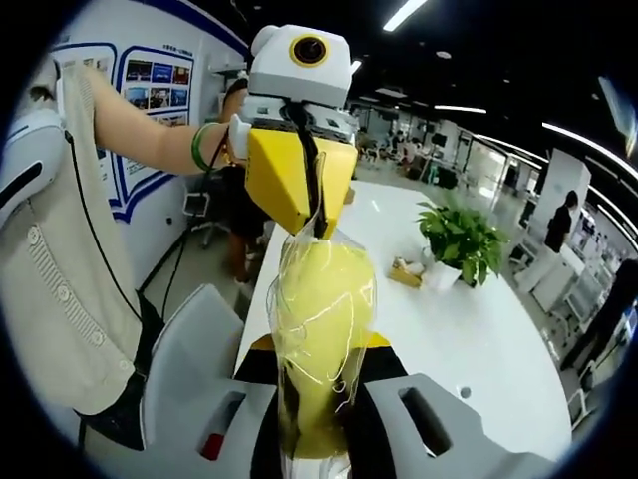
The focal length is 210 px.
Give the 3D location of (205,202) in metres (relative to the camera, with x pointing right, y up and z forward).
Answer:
(-1.037, 0.306, 1.685)

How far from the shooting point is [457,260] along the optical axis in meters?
0.601

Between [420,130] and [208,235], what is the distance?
19.286 feet

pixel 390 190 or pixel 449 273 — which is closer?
pixel 449 273

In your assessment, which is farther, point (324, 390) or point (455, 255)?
point (455, 255)

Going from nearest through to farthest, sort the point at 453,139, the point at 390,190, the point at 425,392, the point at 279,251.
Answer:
the point at 425,392 < the point at 279,251 < the point at 390,190 < the point at 453,139

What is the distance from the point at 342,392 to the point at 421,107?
6620 millimetres

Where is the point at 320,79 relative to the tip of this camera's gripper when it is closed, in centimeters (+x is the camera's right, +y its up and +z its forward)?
(-1.1, 17.4, 0.0)

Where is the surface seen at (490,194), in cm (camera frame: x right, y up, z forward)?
(466.1, 114.6, 428.2)

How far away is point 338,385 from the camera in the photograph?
0.063 metres

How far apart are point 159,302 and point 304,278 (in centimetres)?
188.4

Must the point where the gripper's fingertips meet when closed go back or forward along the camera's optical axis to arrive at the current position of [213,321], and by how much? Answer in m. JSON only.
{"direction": "forward", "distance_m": 0.290}

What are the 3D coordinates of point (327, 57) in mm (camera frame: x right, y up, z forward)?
(5, 135, 116)

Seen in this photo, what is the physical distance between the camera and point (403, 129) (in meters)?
5.152

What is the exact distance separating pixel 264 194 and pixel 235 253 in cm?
162.3

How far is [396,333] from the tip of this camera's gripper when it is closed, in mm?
522

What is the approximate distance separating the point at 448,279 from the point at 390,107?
5.914 metres

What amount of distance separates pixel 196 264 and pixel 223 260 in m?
0.276

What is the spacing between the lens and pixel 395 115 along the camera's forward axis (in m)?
5.029

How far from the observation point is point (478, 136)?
4152 millimetres

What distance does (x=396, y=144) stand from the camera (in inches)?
206.14

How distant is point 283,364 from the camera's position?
0.066 metres

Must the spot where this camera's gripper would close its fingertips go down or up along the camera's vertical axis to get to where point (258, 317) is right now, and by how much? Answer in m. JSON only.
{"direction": "down", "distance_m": 0.176}

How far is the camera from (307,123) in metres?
0.117

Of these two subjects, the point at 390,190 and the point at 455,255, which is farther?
the point at 390,190

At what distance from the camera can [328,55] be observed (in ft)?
0.378

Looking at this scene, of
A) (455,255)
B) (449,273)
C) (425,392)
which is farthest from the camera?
(449,273)
